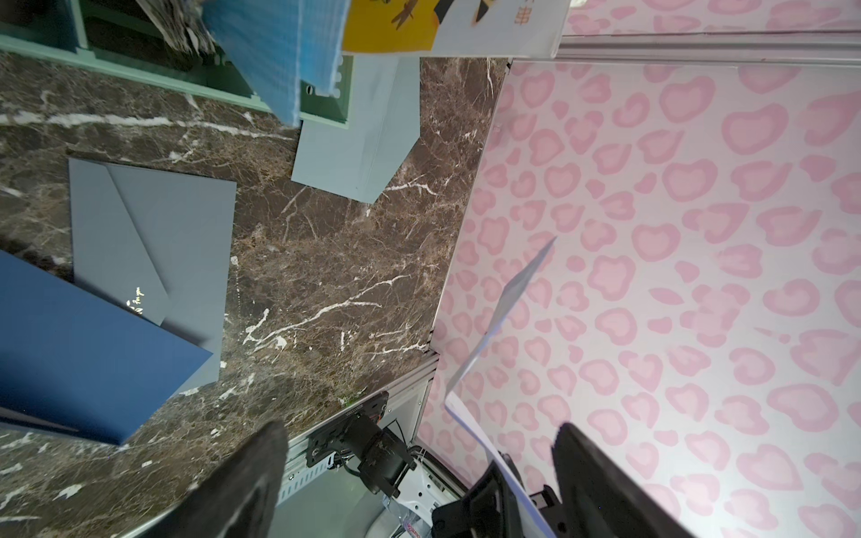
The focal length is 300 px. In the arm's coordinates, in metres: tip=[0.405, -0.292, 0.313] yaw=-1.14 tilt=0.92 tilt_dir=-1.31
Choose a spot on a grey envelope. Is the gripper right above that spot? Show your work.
Grey envelope: at (150, 219)
Where the gripper would land: (131, 202)
Offset right in the picture ≈ 0.005 m
Offset up in the picture ≈ -0.017 m
Picture right, in the arm's axes = (cos(yaw), sin(yaw)) = (cos(-1.14), sin(-1.14)) = (0.418, -0.909)
Picture up, in the arm's axes = (-sin(yaw), cos(yaw)) = (0.909, 0.418)
Move = offset right × picture right + offset up × picture up = 0.005 × (0.418, -0.909) + (-0.017) × (0.909, 0.418) = (-0.013, -0.012) m
New position = tip + move = (0.405, -0.292) + (-0.013, -0.012) = (0.392, -0.304) m
Length of the move = √((-0.013)² + (-0.012)²) = 0.018 m
Lined up (within 0.02 m)? 0.018 < 0.02, so yes
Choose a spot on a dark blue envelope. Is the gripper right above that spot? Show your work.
Dark blue envelope: at (94, 366)
Where the gripper would land: (131, 202)
Offset right in the picture ≈ -0.078 m
Offset up in the picture ≈ -0.115 m
Picture right, in the arm's axes = (cos(yaw), sin(yaw)) = (cos(-1.14), sin(-1.14)) = (0.418, -0.909)
Picture up, in the arm's axes = (-sin(yaw), cos(yaw)) = (0.909, 0.418)
Move = offset right × picture right + offset up × picture up = -0.078 × (0.418, -0.909) + (-0.115) × (0.909, 0.418) = (-0.137, 0.023) m
New position = tip + move = (0.405, -0.292) + (-0.137, 0.023) = (0.268, -0.269) m
Length of the move = √((-0.137)² + 0.023²) = 0.139 m
Lined up (within 0.02 m)? 0.139 ≥ 0.02, so no
